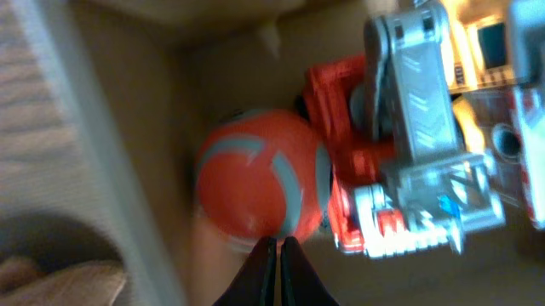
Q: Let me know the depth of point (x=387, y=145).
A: ~9.5 centimeters
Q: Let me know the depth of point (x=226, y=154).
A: ~10.0 centimeters
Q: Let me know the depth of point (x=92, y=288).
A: ~15.7 centimeters
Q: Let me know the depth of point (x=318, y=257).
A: ~17.5 centimeters
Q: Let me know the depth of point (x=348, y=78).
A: ~11.9 centimeters
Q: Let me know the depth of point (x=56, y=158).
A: ~16.6 centimeters
